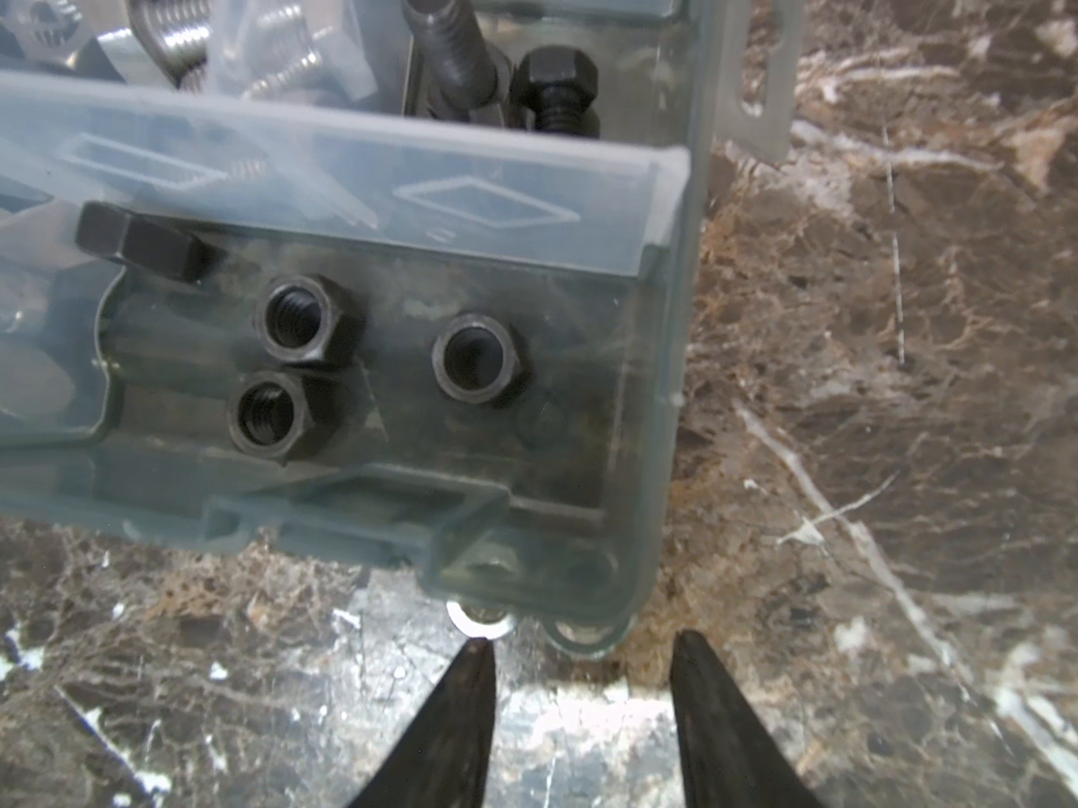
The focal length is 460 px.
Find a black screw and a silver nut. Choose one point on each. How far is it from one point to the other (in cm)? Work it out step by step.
Black screw: pixel (556, 77), depth ~ 10.4 cm
Silver nut: pixel (309, 321), depth ~ 11.9 cm
Gap in the image plane ~ 8.2 cm
Depth gap = 11.9 - 10.4 = 1.5 cm
Straight-line distance = sqrt(gap in the image plane**2 + depth gap**2) = sqrt(8.2**2 + 1.5**2) = 8.3 cm
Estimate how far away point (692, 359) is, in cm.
12.0
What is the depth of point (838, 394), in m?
0.118
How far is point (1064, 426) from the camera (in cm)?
11.5
